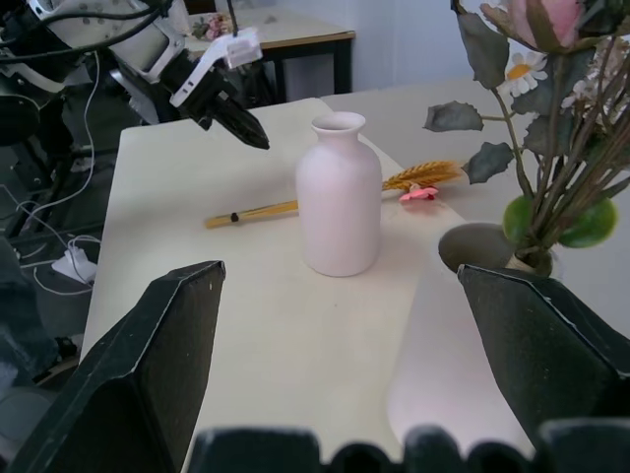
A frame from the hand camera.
* **camera proximity the spot at pixel (487, 273) vs the spot at pixel (291, 286):** spot at pixel (487, 273)
* **less depth (the spot at pixel (360, 248) vs the spot at pixel (573, 141)):** spot at pixel (573, 141)
* **sensor-to-spot at pixel (567, 194) distance (cm):** 15.6
* **depth reading for the spot at pixel (34, 98) (cm):** 34.9
* **the spot at pixel (291, 286) distance from the spot at pixel (34, 98) (cm):** 29.0
* **the spot at pixel (555, 369) depth (cm):** 6.7
* **3D distance between the spot at pixel (567, 194) and the spot at pixel (573, 141) (cm):** 2.1
